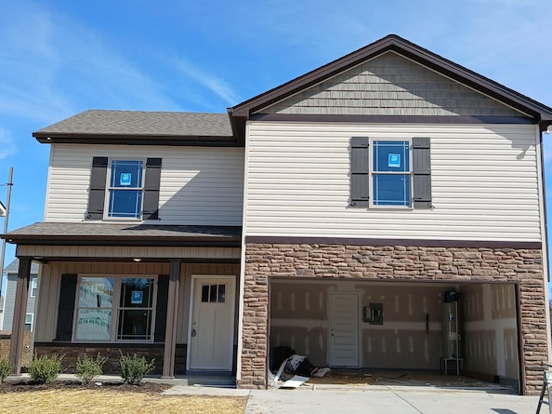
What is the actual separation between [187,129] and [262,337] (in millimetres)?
5921

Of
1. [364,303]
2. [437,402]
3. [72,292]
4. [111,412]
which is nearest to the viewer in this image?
[111,412]

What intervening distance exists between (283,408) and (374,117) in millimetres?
6383

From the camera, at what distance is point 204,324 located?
14602 millimetres

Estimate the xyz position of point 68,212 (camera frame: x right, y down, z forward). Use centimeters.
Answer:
(-501, 13, 1481)

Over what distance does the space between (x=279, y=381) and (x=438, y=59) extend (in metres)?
7.69

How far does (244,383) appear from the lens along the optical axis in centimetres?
1219

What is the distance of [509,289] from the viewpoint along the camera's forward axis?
13.5 meters

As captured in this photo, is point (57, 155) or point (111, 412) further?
point (57, 155)

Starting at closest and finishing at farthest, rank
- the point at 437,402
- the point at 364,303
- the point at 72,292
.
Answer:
the point at 437,402 → the point at 72,292 → the point at 364,303

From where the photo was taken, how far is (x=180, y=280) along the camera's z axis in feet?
48.1

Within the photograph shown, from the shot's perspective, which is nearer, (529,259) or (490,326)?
(529,259)

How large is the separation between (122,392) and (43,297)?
4.59m

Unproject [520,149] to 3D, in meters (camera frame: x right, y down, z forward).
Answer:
(5.17, -1.22, 12.92)

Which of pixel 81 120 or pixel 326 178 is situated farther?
pixel 81 120

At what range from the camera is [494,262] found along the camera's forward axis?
492 inches

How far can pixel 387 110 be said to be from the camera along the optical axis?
13.2 meters

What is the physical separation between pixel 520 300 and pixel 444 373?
4634 mm

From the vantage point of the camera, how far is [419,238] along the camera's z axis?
41.5ft

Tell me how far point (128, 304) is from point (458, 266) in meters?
7.69

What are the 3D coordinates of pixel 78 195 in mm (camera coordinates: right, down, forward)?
(-4787, -271, 14873)

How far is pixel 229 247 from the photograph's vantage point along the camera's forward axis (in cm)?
1314

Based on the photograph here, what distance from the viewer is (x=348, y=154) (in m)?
13.0
